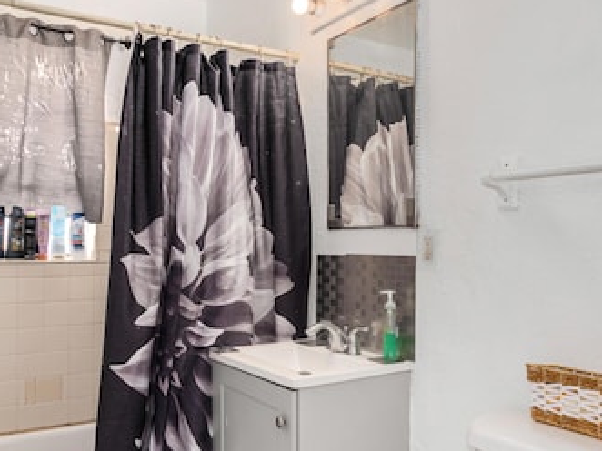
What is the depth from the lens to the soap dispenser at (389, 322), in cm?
185.2
